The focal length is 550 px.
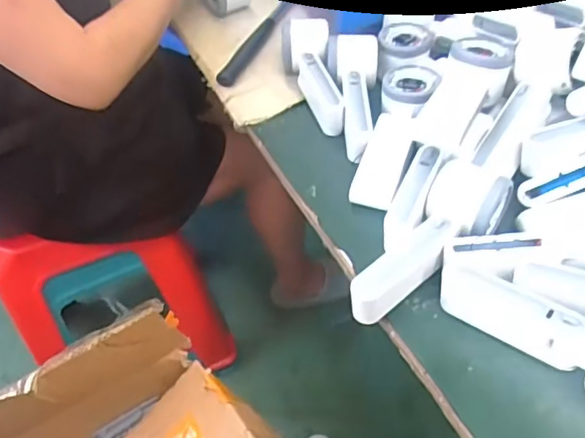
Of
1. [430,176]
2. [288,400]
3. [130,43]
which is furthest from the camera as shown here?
[288,400]

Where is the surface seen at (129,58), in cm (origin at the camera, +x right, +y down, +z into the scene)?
(-18.4, -18.1, 62.0)

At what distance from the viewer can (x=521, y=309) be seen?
1.279ft

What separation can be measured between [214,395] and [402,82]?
396 millimetres

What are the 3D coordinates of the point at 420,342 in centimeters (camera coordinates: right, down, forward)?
(9.6, 9.3, 41.5)

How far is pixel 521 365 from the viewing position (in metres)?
0.388

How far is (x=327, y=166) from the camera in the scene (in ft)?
1.804

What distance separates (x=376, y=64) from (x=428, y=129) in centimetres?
11.3

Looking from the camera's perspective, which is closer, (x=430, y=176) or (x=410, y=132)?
(x=430, y=176)

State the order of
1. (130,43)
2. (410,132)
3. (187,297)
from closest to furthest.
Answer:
1. (410,132)
2. (130,43)
3. (187,297)

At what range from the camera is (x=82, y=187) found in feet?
2.349

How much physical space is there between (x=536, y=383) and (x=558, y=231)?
12.5cm

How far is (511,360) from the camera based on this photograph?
392 mm

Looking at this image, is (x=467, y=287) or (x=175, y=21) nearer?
(x=467, y=287)

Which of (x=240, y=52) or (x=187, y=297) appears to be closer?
(x=240, y=52)

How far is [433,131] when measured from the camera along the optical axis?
0.519m

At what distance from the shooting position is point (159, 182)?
791 millimetres

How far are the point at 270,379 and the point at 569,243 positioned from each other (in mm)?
914

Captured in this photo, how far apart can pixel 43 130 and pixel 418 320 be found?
0.477m

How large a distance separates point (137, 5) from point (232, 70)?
0.131 m

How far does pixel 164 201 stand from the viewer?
32.32 inches

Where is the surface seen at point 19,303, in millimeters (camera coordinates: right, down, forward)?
(-414, 128, 836)

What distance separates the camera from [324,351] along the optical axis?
116.6 centimetres
